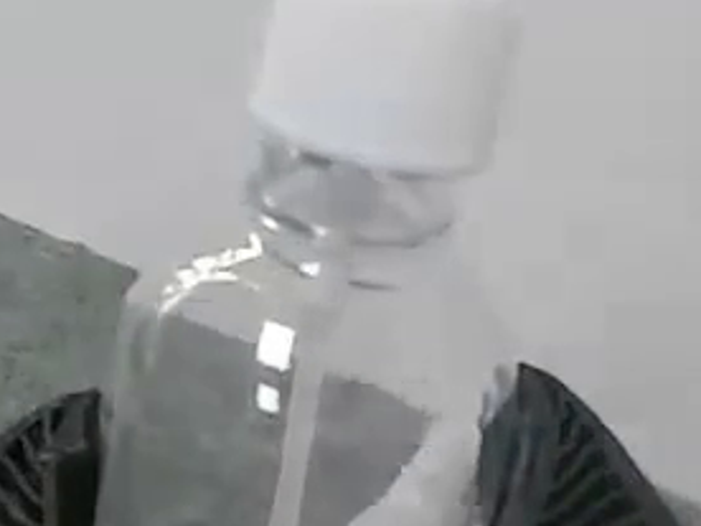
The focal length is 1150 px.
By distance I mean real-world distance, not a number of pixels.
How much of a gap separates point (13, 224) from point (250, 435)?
1.167ft

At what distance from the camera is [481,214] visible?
1.411 feet

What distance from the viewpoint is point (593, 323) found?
435 mm

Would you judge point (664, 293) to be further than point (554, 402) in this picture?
Yes

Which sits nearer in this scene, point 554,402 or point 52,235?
point 554,402

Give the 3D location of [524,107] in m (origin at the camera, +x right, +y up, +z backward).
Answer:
(0.061, 0.055, -0.406)

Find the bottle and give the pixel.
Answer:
(326, 362)

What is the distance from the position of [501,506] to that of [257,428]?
27mm

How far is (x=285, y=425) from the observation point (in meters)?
0.118

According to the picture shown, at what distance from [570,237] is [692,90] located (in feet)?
0.228

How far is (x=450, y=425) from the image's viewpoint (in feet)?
0.408

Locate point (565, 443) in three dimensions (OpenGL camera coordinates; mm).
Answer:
(21, -17, -115)

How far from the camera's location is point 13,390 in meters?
0.378

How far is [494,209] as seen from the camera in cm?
42.8

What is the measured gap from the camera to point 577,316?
1.430ft

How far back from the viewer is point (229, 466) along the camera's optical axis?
0.396ft
